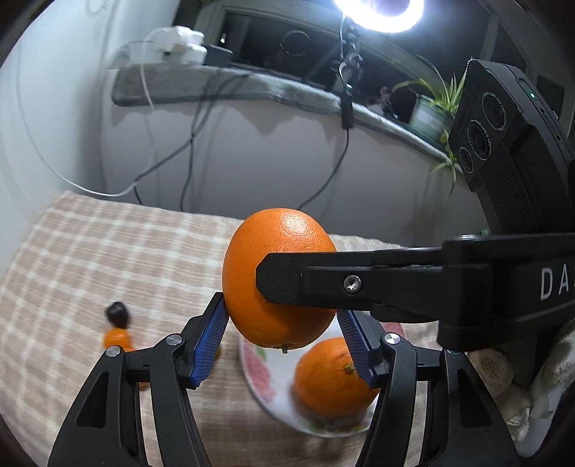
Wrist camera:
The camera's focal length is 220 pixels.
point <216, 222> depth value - 30 centimetres
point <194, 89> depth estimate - 29 centimetres
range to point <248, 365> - 15 centimetres
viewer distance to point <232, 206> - 48 centimetres
